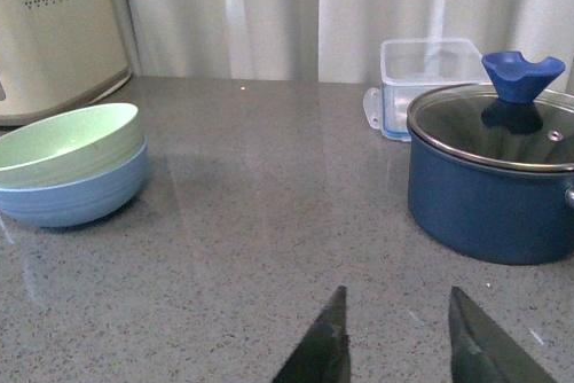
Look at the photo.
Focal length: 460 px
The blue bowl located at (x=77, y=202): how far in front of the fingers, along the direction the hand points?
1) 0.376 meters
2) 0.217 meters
2) 0.217 meters
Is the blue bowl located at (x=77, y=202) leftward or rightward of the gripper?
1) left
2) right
1) left
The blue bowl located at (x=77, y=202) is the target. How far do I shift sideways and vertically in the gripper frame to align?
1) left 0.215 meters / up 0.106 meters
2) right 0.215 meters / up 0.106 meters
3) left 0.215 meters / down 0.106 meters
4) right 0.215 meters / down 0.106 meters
3) left 0.215 meters / down 0.106 meters
